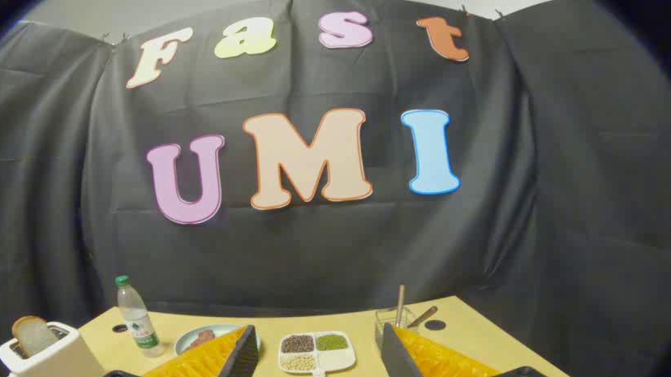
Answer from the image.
How far away does the spot at <415, 90> sit from the point where this was shot?
It's 0.853 m away.
Less than 1.2 m from the camera: is that where the spot at <487, 86> is?
Yes
What's the depth to the spot at <440, 92>?
0.857 m from the camera.
What's the range from the camera to the spot at <393, 271>?
Close to 0.791 m.
